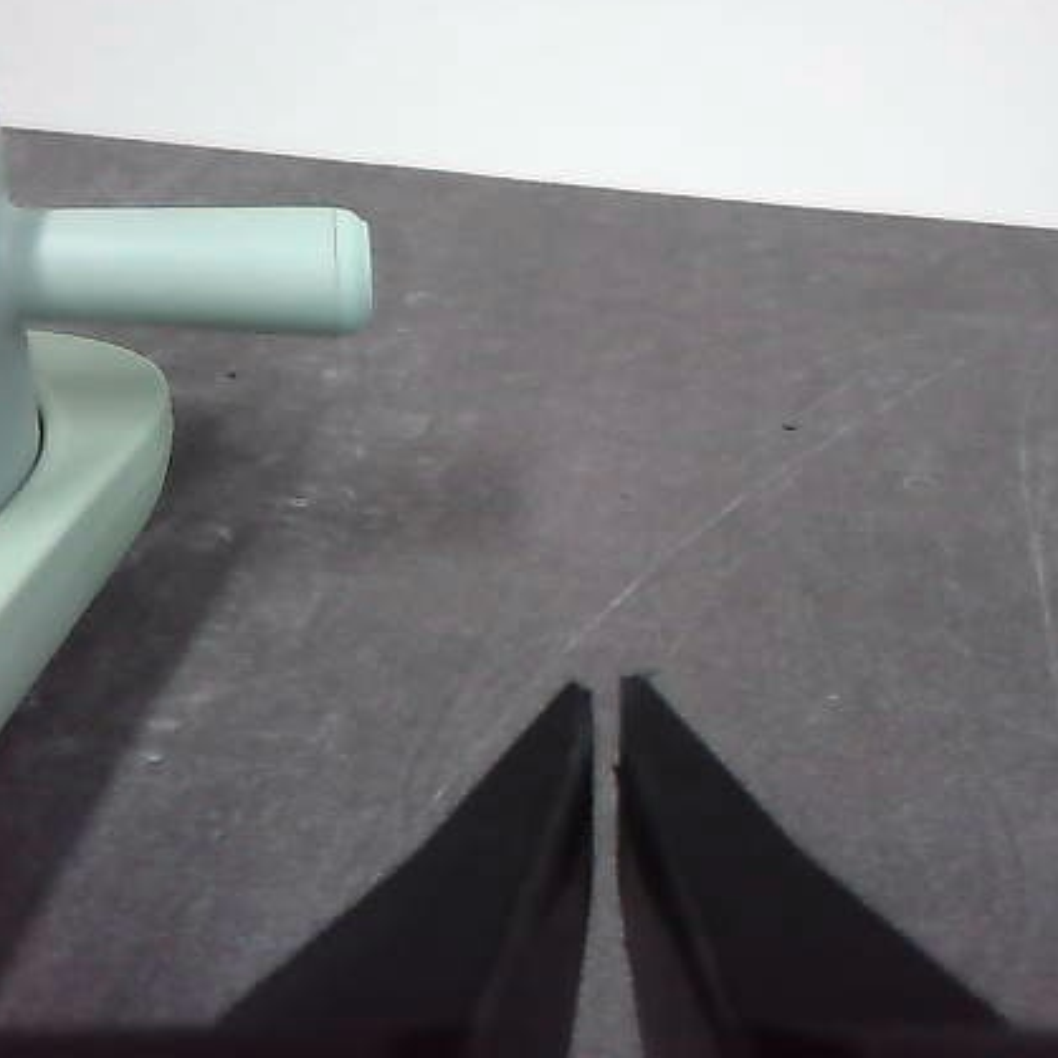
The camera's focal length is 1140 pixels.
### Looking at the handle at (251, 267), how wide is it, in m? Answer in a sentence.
The real-world width of the handle at (251, 267) is close to 0.027 metres.

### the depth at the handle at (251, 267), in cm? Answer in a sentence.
Relative to the camera, the handle at (251, 267) sits at a depth of 26.8 centimetres.

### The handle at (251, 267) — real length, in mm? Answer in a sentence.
The real-world length of the handle at (251, 267) comes to approximately 79 millimetres.

